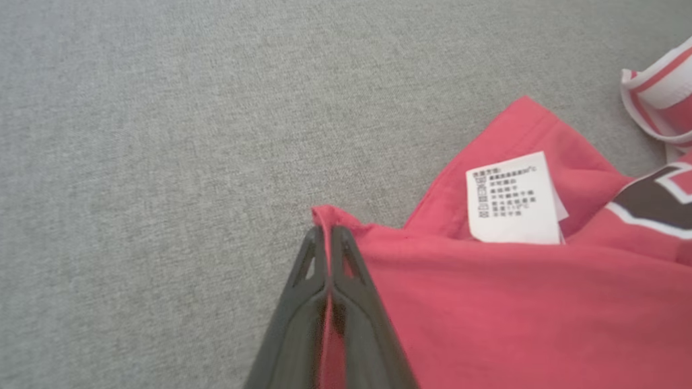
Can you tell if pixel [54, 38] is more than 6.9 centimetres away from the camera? yes
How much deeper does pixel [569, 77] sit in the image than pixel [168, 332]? about 8.9 centimetres
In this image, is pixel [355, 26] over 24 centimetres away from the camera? no
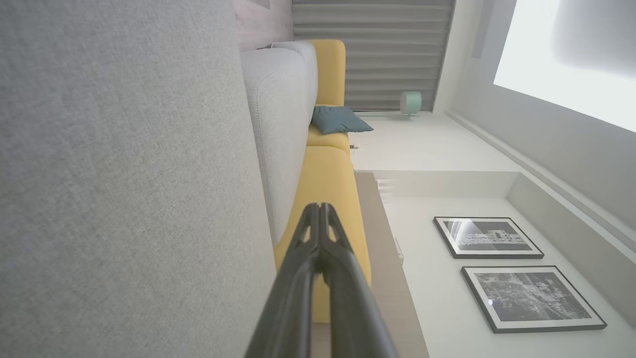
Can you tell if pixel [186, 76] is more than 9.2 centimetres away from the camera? yes
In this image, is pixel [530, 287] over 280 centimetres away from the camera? no
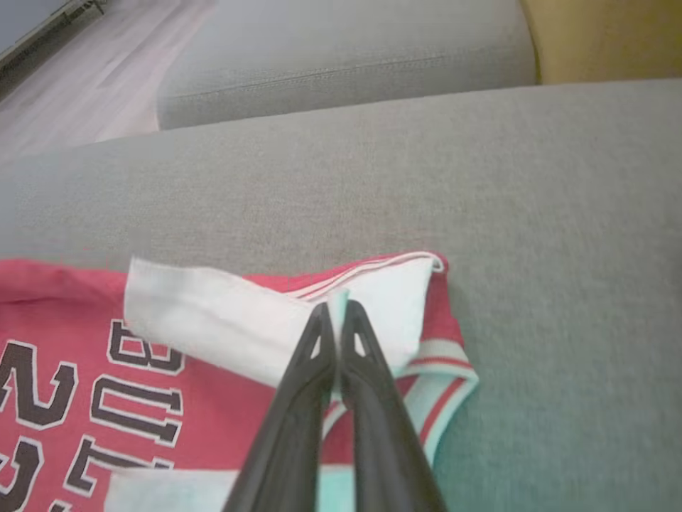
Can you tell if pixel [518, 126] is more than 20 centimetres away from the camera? yes
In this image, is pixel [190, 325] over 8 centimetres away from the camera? yes
